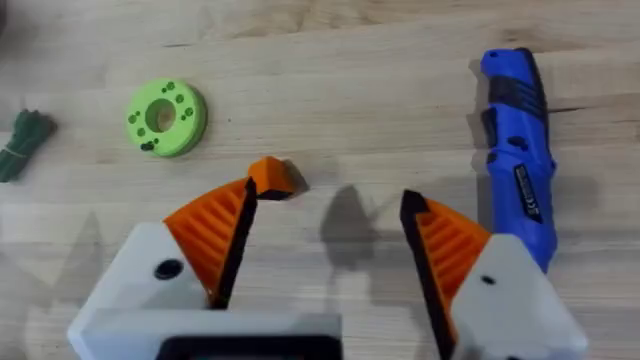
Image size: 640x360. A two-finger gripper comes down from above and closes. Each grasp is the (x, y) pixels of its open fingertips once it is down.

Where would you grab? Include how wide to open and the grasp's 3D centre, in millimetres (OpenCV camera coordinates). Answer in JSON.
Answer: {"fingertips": [[246, 191], [291, 161]], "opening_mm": 49, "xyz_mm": [-50, 2, 328]}

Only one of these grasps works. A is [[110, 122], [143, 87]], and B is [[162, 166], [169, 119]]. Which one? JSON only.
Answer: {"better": "B", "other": "slips"}

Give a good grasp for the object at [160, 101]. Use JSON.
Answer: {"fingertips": [[169, 120], [187, 75]]}

